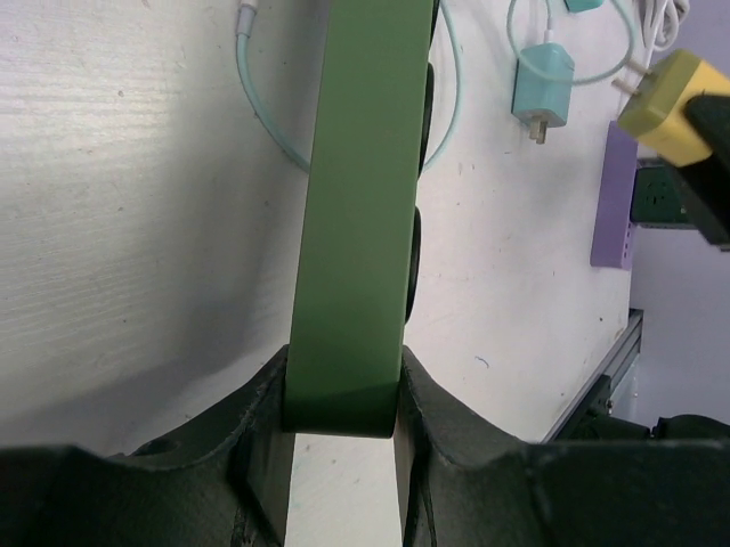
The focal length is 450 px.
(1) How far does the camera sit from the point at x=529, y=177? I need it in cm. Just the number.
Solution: 33.3
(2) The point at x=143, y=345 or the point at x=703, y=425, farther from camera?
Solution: point at x=703, y=425
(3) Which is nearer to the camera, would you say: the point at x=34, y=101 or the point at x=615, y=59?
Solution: point at x=34, y=101
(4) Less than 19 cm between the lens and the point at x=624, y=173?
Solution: no
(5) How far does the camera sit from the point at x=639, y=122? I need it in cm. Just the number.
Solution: 22.0
